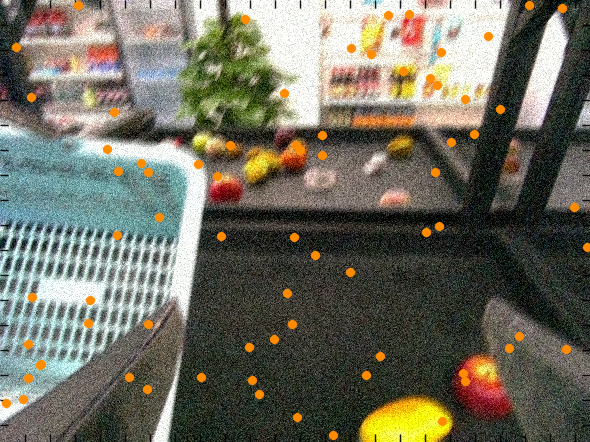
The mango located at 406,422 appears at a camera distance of 45.7 cm.
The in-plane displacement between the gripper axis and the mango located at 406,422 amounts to 13.0 cm right and 37.4 cm down.
